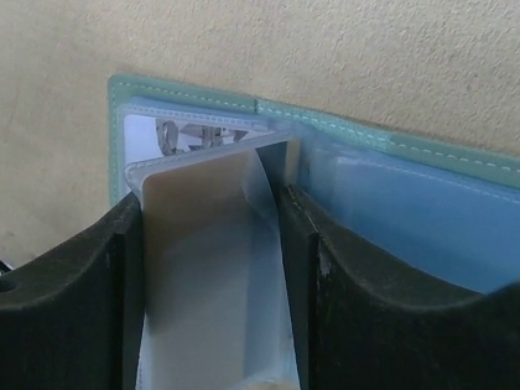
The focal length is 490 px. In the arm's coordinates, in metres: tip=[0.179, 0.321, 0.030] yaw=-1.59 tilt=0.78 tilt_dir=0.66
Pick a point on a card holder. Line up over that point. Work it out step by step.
Card holder: pixel (461, 213)
Going straight down, the gripper lands at: (217, 195)
Gap right in the picture ~ 0.066 m
Gap up in the picture ~ 0.003 m
Picture right, in the arm's axes = (cos(yaw), sin(yaw)) = (cos(-1.59), sin(-1.59)) = (-0.019, -1.000)
Picture up, in the arm's axes = (-sin(yaw), cos(yaw)) = (1.000, -0.019)
Move = gap right * picture right + gap up * picture up = 0.066 * (-0.019, -1.000) + 0.003 * (1.000, -0.019) = (0.002, -0.066) m
Goal = tip + move = (0.179, 0.321) + (0.002, -0.066) = (0.181, 0.255) m
Length of the move = sqrt(0.002**2 + (-0.066)**2) = 0.066 m
Lined up to begin with (within 0.02 m)? 0.066 >= 0.02, so no
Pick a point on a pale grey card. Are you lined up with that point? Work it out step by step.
Pale grey card: pixel (207, 337)
Going straight down, the gripper lands at: (217, 195)
Gap right in the picture ~ 0.007 m (measured parallel to the ground, though from here the point appears left of the landing spot)
Gap up in the picture ~ -0.038 m
Picture right, in the arm's axes = (cos(yaw), sin(yaw)) = (cos(-1.59), sin(-1.59)) = (-0.019, -1.000)
Picture up, in the arm's axes = (-sin(yaw), cos(yaw)) = (1.000, -0.019)
Move = gap right * picture right + gap up * picture up = 0.007 * (-0.019, -1.000) + (-0.038) * (1.000, -0.019) = (-0.038, -0.006) m
Goal = tip + move = (0.179, 0.321) + (-0.038, -0.006) = (0.141, 0.315) m
Length of the move = sqrt((-0.038)**2 + (-0.006)**2) = 0.038 m
Lined up (within 0.02 m)? 0.038 >= 0.02, so no
